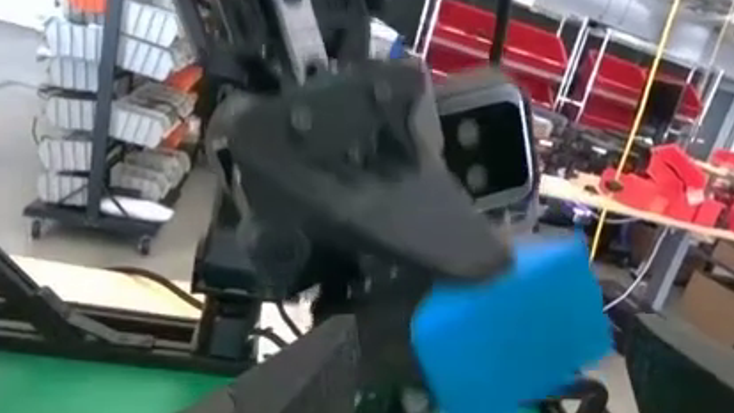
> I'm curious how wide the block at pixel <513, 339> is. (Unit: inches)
My estimate is 1.0 inches.
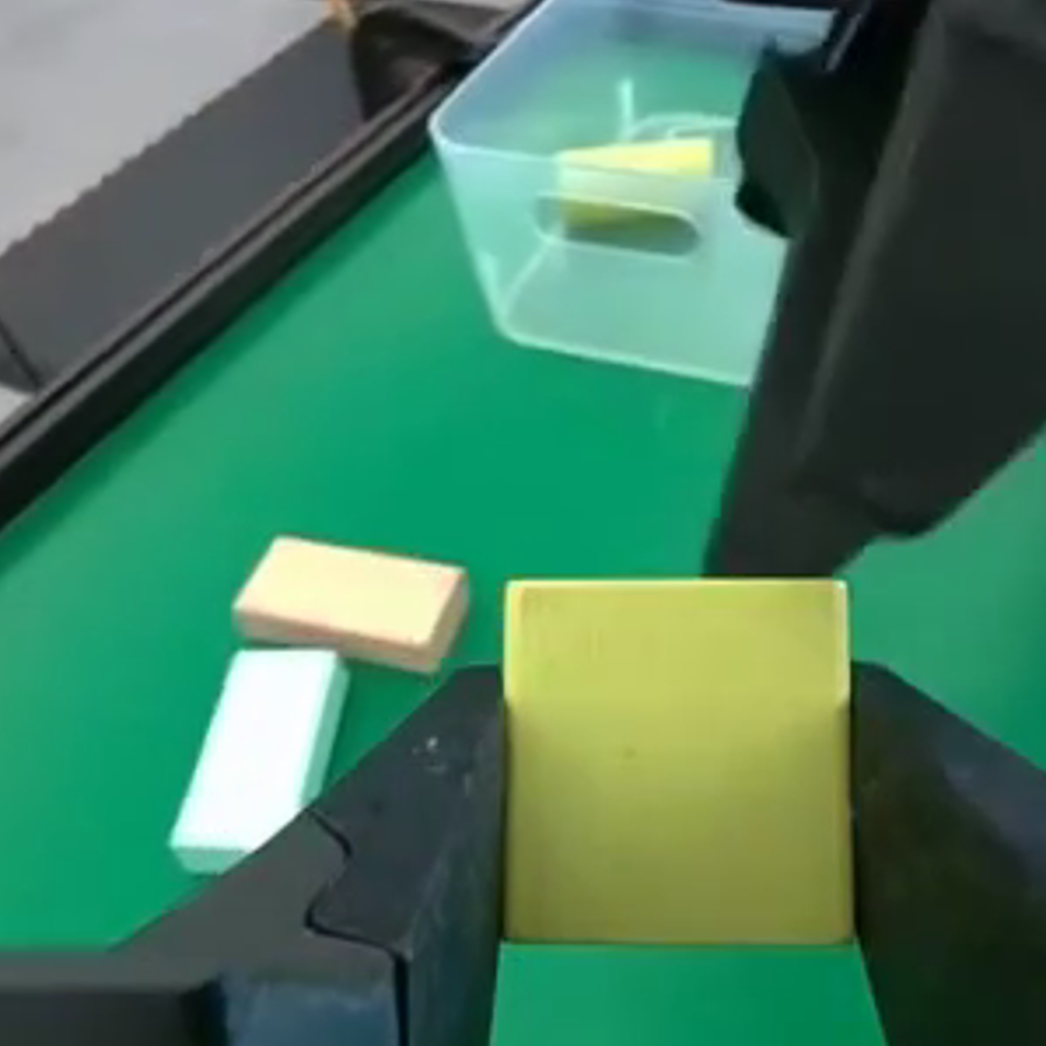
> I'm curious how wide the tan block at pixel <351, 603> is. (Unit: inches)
My estimate is 1.2 inches.
